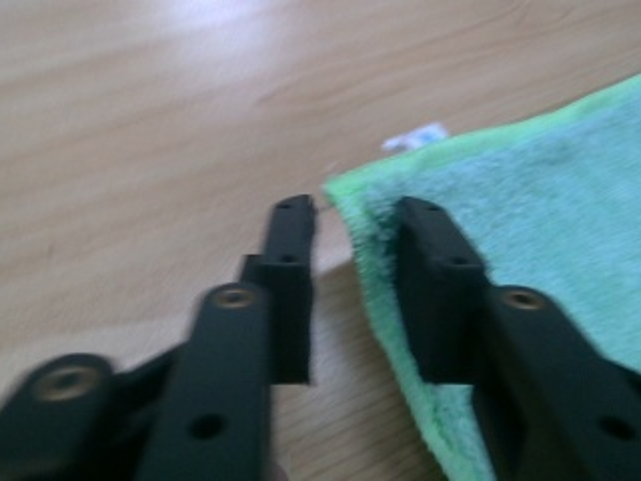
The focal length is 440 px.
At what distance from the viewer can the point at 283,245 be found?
8.7cm

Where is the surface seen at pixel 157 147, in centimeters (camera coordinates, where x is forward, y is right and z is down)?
(15.0, -5.6, -3.2)

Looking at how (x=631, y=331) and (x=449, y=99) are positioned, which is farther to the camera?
(x=449, y=99)

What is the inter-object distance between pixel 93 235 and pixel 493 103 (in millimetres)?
153

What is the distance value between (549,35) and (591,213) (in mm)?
97

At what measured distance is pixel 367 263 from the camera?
0.355ft

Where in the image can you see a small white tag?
(415,139)

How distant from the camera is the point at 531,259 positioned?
13.0cm

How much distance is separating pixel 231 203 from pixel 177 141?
0.032m

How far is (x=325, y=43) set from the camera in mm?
179

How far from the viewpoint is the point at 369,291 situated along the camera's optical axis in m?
0.109

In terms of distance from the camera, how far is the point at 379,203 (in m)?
0.111

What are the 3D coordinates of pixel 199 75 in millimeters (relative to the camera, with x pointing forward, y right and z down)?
(166, -46, -63)

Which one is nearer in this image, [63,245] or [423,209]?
[423,209]

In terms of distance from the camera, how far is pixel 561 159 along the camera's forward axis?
0.153 meters

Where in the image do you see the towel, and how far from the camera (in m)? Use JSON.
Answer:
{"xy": [603, 219], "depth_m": 0.142}

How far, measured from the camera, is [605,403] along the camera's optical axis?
2.06 inches

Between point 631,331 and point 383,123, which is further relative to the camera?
point 383,123

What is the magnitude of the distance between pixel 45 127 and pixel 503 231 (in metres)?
0.158
